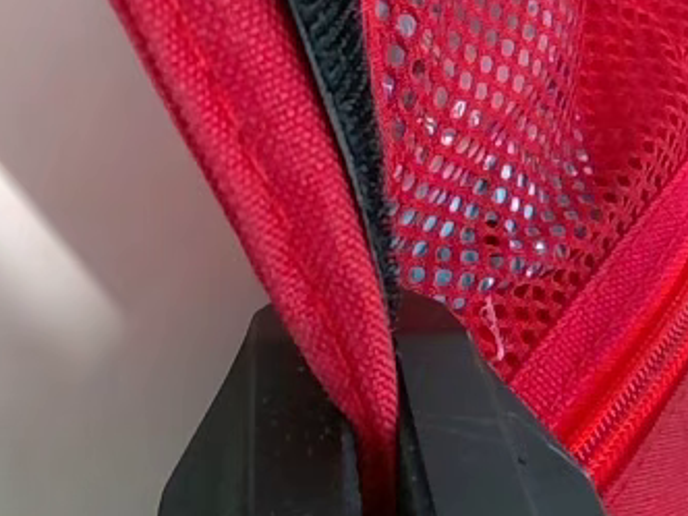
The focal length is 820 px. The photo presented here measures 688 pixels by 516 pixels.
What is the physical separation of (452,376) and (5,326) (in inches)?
1.90

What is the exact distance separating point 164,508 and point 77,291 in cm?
3.6

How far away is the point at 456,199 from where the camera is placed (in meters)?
0.110

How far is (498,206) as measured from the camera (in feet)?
0.371

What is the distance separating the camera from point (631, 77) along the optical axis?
138 mm

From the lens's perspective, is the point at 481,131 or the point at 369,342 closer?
the point at 369,342

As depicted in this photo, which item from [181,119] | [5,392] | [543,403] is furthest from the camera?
[543,403]

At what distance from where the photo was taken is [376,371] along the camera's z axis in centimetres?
6.6

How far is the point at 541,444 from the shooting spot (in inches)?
2.60

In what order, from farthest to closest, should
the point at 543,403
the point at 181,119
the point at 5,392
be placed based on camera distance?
the point at 543,403 > the point at 5,392 > the point at 181,119

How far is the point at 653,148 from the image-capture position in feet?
0.442

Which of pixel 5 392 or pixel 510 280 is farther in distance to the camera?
pixel 510 280

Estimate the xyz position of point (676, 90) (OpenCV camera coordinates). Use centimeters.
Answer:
(5.6, -2.9, 14.2)

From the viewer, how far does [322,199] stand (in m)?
0.063

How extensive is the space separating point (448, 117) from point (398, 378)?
0.167 feet

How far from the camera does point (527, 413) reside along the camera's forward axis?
68 millimetres

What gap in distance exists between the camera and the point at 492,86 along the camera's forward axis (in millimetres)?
114

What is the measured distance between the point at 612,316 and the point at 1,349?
0.082 m

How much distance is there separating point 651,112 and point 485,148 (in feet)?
0.134

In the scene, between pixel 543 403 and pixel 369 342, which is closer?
pixel 369 342

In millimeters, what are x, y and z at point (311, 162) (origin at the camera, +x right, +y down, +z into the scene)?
(-3, -7, 63)

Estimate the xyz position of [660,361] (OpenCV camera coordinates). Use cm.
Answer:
(4.5, 1.5, 12.2)

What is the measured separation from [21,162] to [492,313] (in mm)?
63
